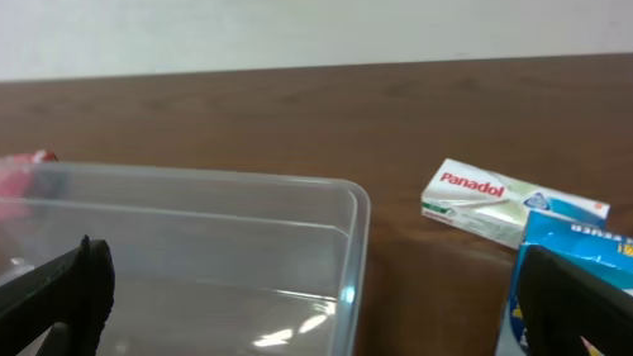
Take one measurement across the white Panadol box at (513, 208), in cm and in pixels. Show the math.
Physical size ≈ 5.1 cm
Opposite edges: (503, 244), (521, 181)
Size in the image = √((521 - 503)² + (244 - 181)²) = 66 px
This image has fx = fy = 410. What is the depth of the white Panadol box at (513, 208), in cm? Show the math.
Depth = focal length × physical size / size in the image = 410 × 5.1 / 66 = 31.7 cm
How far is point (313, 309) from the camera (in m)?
0.28
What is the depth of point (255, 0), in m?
0.57
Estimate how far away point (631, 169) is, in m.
0.36
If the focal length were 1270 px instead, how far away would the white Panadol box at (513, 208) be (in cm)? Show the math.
Depth = focal length × physical size / size in the image = 1270 × 5.1 / 66 = 98.1 cm
